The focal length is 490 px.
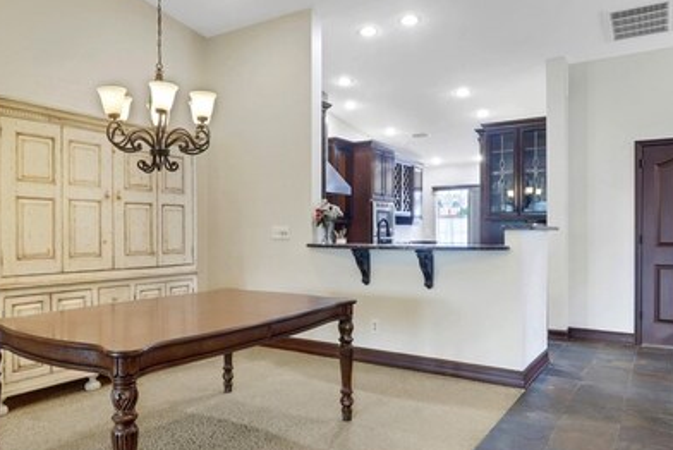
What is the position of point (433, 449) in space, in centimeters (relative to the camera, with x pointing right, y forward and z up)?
(51, 266, -122)

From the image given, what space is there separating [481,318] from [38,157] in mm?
3538

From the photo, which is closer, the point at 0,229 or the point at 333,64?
the point at 0,229

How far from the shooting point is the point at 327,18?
5.02 meters

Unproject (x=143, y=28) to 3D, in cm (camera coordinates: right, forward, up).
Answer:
(-189, 475, 189)

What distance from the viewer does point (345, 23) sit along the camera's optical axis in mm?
5139

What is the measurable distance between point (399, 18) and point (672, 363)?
4.08 meters

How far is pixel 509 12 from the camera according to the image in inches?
196

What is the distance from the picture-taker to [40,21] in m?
3.90

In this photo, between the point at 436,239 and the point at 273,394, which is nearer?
the point at 273,394

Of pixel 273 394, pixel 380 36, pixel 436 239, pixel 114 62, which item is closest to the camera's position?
pixel 273 394

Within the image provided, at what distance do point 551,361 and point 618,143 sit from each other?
2.57 metres

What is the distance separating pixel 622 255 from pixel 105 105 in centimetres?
533

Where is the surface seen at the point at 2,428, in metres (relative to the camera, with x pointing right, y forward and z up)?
(-2.03, 2.68, -1.23)

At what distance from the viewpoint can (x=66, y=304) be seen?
3.39m

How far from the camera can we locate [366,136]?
31.3 feet

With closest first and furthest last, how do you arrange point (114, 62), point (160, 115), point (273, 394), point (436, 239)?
point (160, 115) → point (273, 394) → point (114, 62) → point (436, 239)

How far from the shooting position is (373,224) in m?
7.67

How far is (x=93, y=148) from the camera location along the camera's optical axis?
3666 millimetres

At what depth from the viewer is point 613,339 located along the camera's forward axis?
5.61 meters

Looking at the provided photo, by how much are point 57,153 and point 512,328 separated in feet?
11.9

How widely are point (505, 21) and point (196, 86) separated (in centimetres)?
319

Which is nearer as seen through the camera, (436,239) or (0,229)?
(0,229)
